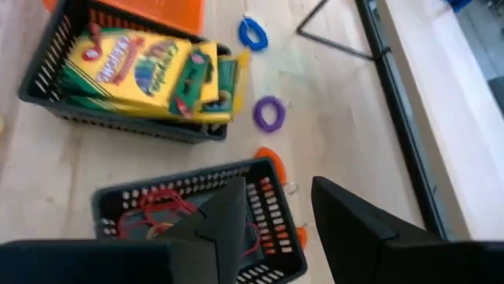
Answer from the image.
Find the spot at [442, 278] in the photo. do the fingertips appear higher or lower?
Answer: higher
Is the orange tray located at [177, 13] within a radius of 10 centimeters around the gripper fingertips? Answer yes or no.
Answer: no
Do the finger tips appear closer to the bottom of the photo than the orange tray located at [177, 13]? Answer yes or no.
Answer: yes
